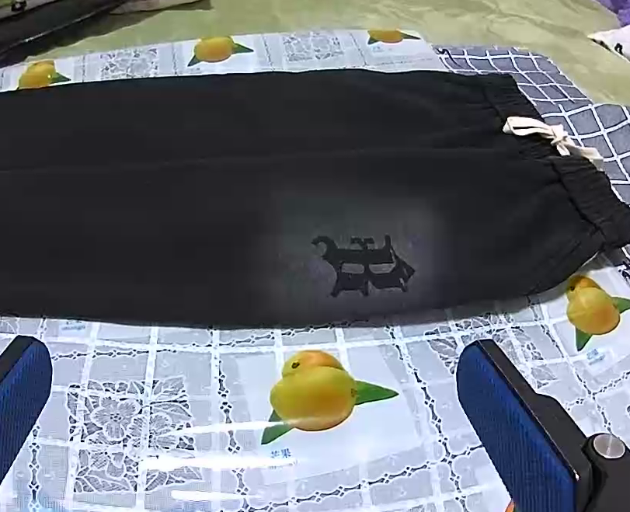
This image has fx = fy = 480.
- Along the viewing direction, how far away is the surface at <429, 53>?
(1) 62.0 centimetres
(2) 34.3 centimetres
(3) 112.2 centimetres
(4) 18.9 centimetres
- 1
- Which one is more distant from the lens: the surface at <325, 343> or the surface at <240, 70>?
(1) the surface at <240, 70>
(2) the surface at <325, 343>
- 1
- Could you estimate how far the surface at <206, 352> is from the camera?
(1) 137.8 centimetres
(2) 30.8 centimetres
(3) 65.1 centimetres
(4) 291.8 centimetres
- 2
- Find the depth of the surface at <513, 69>.
(1) 18.7 centimetres
(2) 34.5 centimetres
(3) 10.1 centimetres
(4) 63.9 centimetres
- 4
- Now determine: the surface at <594, 287> or the surface at <316, 62>, which is farther from the camera?
(1) the surface at <316, 62>
(2) the surface at <594, 287>
- 1
- I'm wondering how far the surface at <594, 287> is from the surface at <513, 69>.
(1) 40.9 centimetres
(2) 4.8 centimetres
(3) 20.1 centimetres
(4) 9.8 centimetres
- 1
